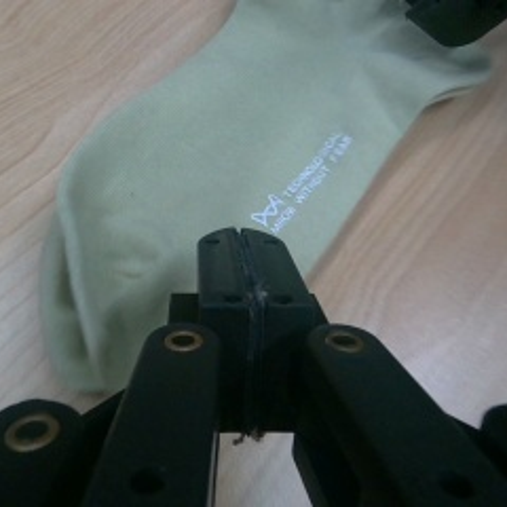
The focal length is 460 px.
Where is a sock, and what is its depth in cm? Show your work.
Pixel: (252, 144)
Endpoints: (158, 85), (314, 263)
Size in the image = √((314 − 158)² + (263 − 85)²) = 237 px
Real size ≈ 8.2 cm
Distance = focal length × real size / size in the image = 460 × 8.2 / 237 = 15.9 cm
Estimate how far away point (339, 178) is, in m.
0.152
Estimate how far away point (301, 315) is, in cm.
7.9
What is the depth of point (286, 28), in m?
0.174
